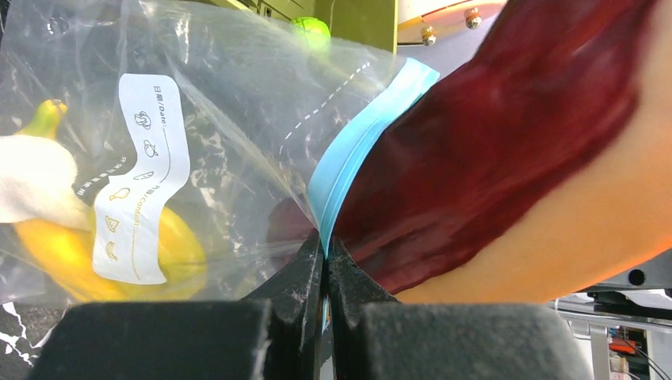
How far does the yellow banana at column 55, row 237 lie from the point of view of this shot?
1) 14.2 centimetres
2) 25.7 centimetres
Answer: 2
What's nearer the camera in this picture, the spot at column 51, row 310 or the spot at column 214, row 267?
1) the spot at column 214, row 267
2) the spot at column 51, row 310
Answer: 1
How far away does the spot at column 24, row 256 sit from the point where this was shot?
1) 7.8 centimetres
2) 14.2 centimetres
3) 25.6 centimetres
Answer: 3
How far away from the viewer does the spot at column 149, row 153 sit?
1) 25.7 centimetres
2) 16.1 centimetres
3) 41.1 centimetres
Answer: 1
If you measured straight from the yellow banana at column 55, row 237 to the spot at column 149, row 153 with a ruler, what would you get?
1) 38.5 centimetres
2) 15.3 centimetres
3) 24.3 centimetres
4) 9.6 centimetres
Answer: 4
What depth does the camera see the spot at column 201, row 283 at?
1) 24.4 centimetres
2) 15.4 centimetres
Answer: 1
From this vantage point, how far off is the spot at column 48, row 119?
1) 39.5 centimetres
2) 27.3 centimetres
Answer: 2
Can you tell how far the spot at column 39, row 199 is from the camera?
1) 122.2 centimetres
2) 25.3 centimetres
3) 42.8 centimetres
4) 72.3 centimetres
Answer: 2
